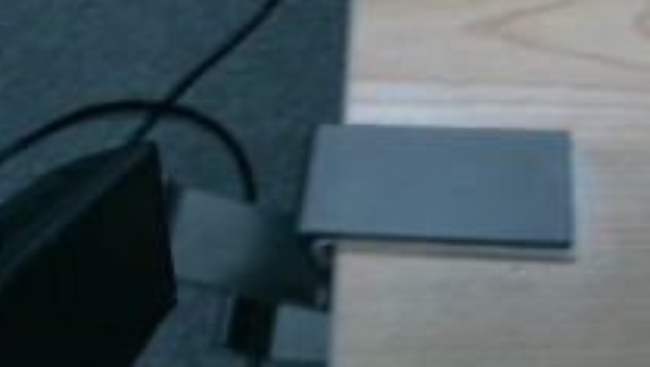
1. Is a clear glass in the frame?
no
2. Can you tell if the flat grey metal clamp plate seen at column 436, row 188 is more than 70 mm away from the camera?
yes
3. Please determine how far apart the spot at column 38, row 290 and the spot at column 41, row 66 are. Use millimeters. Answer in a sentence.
In the real scene, the spot at column 38, row 290 and the spot at column 41, row 66 are separated by 1101 mm, point to point.
